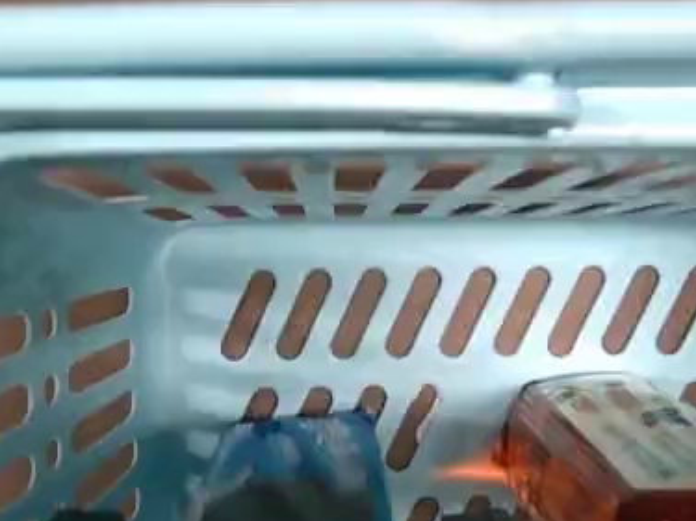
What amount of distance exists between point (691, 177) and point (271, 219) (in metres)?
0.154

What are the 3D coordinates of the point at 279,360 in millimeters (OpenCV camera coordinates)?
(-28, 40, 285)

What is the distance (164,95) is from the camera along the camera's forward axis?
0.107 metres

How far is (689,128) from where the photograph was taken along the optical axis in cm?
12.0

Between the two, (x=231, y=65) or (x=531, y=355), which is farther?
(x=531, y=355)

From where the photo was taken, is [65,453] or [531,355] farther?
[531,355]

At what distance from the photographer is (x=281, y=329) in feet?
0.933

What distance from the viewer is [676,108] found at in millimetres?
118

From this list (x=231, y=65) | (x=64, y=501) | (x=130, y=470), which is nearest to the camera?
(x=231, y=65)

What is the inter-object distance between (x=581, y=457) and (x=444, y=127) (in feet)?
0.449

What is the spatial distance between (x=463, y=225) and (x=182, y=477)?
151 millimetres

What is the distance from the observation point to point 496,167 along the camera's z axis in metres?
0.147

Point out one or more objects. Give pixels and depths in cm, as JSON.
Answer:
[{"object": "basket", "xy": [288, 34], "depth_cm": 10.4}]

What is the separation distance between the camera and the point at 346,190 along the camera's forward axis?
0.180m

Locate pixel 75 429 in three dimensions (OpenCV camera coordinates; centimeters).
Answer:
(-8.4, 5.2, 21.6)

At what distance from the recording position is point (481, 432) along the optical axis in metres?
0.290

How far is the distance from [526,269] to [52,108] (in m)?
0.214

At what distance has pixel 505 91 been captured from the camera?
110 mm
